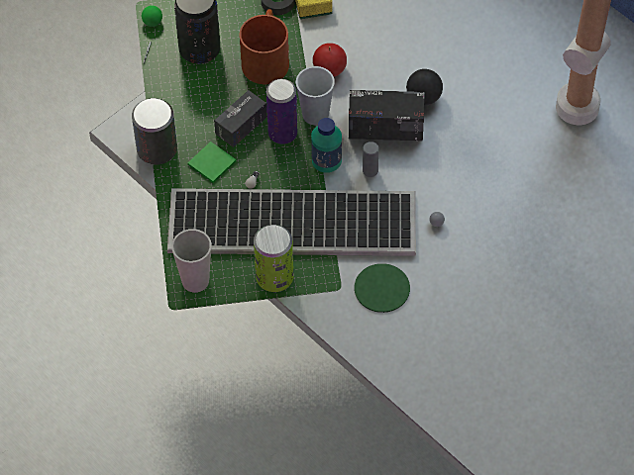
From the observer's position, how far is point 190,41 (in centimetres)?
379.6

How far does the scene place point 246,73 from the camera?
3832mm

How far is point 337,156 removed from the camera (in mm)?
3695

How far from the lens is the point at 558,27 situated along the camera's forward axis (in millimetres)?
3897

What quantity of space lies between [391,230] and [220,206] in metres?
0.306

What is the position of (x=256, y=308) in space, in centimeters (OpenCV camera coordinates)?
(-12.9, 15.0, 438.3)

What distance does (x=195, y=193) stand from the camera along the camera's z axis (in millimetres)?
3682

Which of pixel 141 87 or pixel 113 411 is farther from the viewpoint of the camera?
pixel 141 87

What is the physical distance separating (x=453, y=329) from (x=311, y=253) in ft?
0.935

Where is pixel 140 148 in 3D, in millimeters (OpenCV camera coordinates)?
(-316, -158, 3709)

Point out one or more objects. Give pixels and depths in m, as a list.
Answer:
- coaster (381,288): 3.588 m
- can (155,131): 3.646 m

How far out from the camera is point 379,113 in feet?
12.172

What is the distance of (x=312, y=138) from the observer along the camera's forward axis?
3669mm

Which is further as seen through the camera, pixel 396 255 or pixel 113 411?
pixel 113 411

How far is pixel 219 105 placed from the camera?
3807 mm

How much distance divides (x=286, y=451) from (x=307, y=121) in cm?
77.3

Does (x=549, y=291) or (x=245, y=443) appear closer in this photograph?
(x=549, y=291)

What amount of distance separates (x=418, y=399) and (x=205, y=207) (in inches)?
20.69
